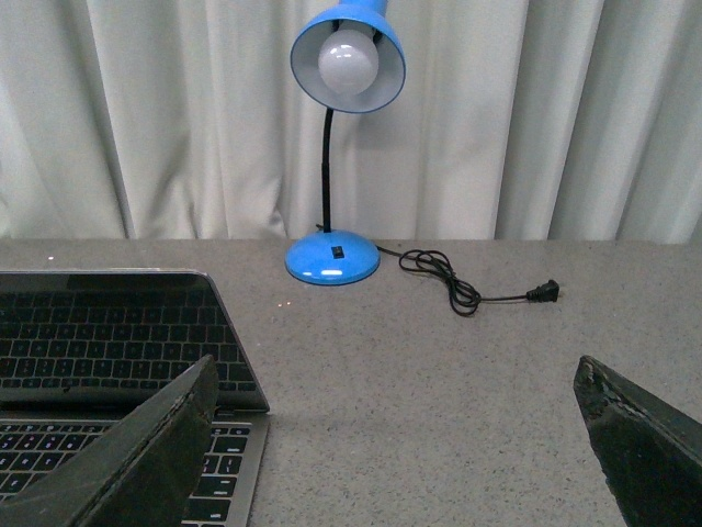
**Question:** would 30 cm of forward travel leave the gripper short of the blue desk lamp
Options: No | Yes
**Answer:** Yes

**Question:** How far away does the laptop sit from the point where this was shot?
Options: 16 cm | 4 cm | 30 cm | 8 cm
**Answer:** 30 cm

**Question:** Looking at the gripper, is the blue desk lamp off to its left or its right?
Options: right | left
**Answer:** left

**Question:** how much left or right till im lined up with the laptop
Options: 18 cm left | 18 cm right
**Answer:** 18 cm left

